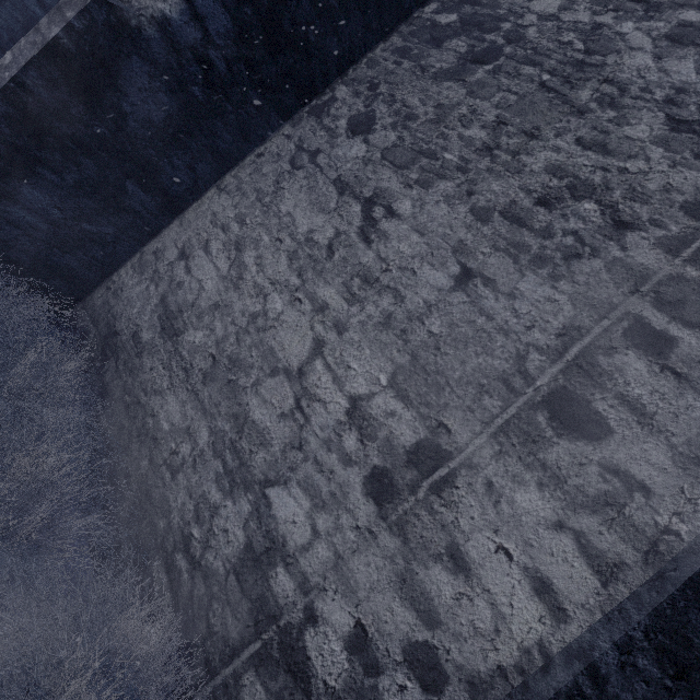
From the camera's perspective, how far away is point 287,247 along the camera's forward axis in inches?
101

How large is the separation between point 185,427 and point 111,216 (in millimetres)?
1897

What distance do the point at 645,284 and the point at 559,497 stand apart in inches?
43.3

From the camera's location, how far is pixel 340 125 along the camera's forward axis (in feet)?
9.36

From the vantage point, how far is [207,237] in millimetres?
2900

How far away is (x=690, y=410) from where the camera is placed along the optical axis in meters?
1.47

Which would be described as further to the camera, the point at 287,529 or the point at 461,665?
the point at 287,529

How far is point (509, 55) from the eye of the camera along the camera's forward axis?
2514 millimetres

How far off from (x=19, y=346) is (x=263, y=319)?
5.49 feet

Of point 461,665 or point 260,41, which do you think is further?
point 260,41

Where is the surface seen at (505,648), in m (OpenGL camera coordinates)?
(0.62, -1.19, -1.39)

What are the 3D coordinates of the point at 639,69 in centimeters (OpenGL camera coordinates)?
(175, 170, -212)

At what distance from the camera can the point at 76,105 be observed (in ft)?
7.52

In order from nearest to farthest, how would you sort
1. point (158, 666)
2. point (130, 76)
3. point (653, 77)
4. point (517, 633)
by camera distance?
1. point (517, 633)
2. point (158, 666)
3. point (653, 77)
4. point (130, 76)

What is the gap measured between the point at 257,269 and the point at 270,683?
2362mm

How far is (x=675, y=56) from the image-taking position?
2074 mm

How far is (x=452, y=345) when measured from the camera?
1900 millimetres

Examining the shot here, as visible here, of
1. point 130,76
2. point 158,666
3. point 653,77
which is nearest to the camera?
point 158,666

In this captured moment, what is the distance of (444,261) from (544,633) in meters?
1.80

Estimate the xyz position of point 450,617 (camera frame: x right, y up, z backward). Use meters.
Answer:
(0.42, -1.14, -1.49)

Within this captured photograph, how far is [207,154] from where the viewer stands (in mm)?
2941

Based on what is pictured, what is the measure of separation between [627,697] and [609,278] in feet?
5.43

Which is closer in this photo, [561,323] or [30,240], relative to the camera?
[561,323]
